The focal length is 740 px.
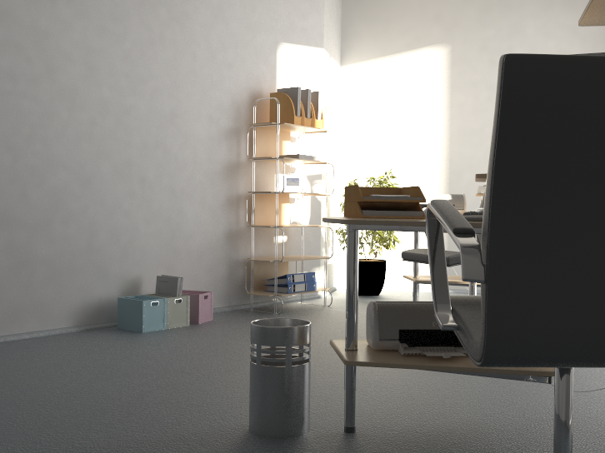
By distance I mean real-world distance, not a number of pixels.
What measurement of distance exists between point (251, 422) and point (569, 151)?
158 cm

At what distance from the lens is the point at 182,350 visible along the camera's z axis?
397 cm

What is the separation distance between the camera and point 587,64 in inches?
50.7

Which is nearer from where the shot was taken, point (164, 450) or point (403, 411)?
point (164, 450)

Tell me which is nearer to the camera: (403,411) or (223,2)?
(403,411)

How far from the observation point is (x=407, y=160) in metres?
6.95

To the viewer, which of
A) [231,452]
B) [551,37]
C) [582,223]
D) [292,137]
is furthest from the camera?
[551,37]

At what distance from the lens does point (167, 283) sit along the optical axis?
4792 mm

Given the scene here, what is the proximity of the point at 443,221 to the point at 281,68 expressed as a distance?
4.52m

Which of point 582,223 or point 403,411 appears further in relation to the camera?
point 403,411

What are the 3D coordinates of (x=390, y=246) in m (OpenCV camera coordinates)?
(0.77, 0.18, 6.46)

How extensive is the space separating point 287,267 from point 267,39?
71.0 inches

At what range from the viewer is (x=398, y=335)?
2485 millimetres

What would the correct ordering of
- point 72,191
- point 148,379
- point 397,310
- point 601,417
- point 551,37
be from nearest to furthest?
point 397,310 < point 601,417 < point 148,379 < point 72,191 < point 551,37

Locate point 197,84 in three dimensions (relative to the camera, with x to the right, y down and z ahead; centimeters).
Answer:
(-74, -100, 524)

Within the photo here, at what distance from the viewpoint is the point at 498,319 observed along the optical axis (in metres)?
1.39

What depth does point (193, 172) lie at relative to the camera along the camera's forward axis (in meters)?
5.23

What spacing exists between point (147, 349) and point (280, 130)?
2355mm

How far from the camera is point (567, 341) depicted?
140 centimetres

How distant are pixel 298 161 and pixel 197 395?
2870mm

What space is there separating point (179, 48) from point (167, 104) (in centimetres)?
41

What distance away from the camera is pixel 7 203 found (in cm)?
420

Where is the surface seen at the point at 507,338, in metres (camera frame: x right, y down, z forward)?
(0.39, 0.21, 1.40)
